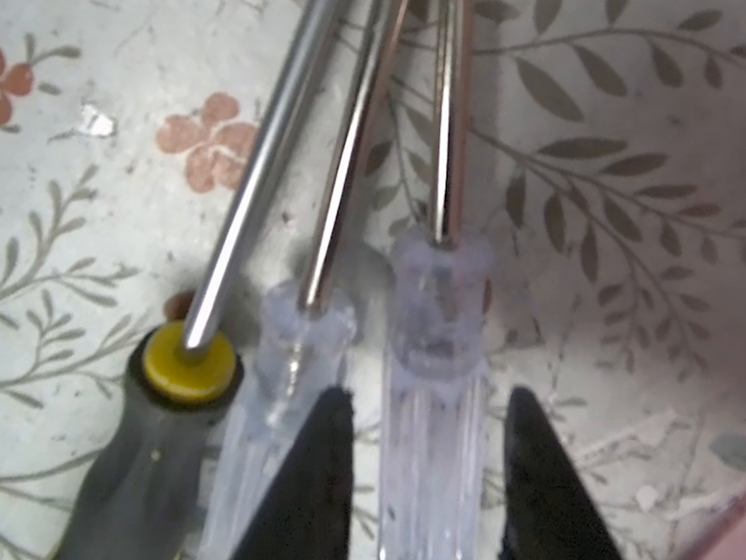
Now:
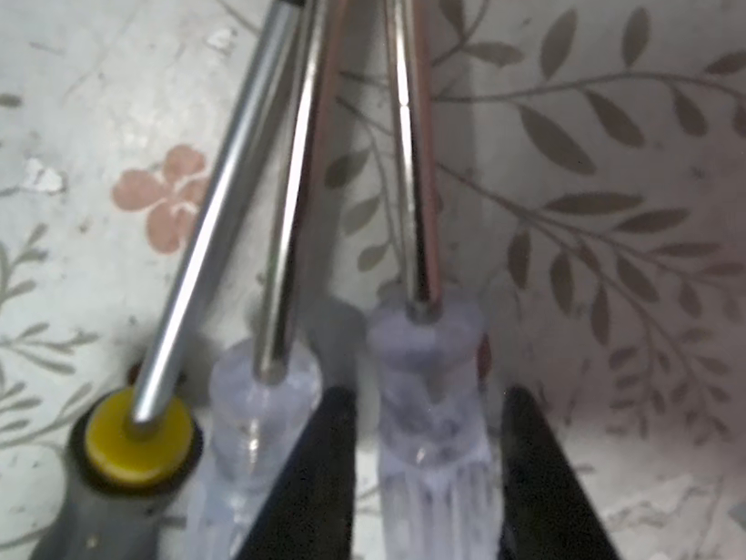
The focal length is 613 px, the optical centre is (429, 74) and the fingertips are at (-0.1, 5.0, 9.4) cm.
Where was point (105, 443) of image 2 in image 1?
[162, 366]
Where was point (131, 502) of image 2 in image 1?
[192, 415]
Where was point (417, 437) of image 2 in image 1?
[430, 355]
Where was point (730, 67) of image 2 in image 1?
[701, 24]
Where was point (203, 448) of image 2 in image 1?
[244, 375]
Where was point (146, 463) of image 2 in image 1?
[200, 383]
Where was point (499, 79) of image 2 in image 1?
[498, 34]
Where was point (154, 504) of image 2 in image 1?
[211, 418]
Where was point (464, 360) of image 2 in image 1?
[475, 285]
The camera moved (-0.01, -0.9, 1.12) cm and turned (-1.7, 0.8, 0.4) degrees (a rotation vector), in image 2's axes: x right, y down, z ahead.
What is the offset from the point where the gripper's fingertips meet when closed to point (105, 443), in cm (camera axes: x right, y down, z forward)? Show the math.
Same point in image 1: (162, 366)
Lens distortion: small
Corrected for the turn = (162, 366) rotated by (1.7, -0.8, -0.4) degrees = (157, 348)
Disparity in y = 348 - 443 = -95 px
Pixels from centre = 348 - 74 = 274 px
Depth = (focal length * move down - pixels from centre * move ahead) / disparity = (613 * (-0.9) - 274 * 1.12) / (-95) = (-551.7 - 306.88) / (-95) = -858.58 / (-95) = 9.0 cm
Right of the camera: about -4.8 cm
Down from the camera: about 5.1 cm
Offset = (right, down, depth) - fingertips = (-4.8, 5.1, 9.0) - (-0.1, 5.0, 9.4) = (-4.7, 0.1, -0.4) cm
Is that point where the fingertips would close? maybe
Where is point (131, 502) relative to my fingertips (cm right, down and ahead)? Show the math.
Same point in image 1: (192, 415)
Lens distortion: small
Corrected for the turn = (192, 415) rotated by (1.7, -0.8, -0.4) degrees = (188, 395)
Disparity in y = 395 - 502 = -107 px
Pixels from centre = 395 - 74 = 321 px
Depth = (focal length * move down - pixels from centre * move ahead) / disparity = (613 * (-0.9) - 321 * 1.12) / (-107) = (-551.7 - 359.52) / (-107) = -911.22 / (-107) = 8.5 cm
Right of the camera: about -4.1 cm
Down from the camera: about 5.6 cm
Offset = (right, down, depth) - fingertips = (-4.1, 5.6, 8.5) - (-0.1, 5.0, 9.4) = (-4.0, 0.6, -0.9) cm
Is that point where the fingertips would close? maybe
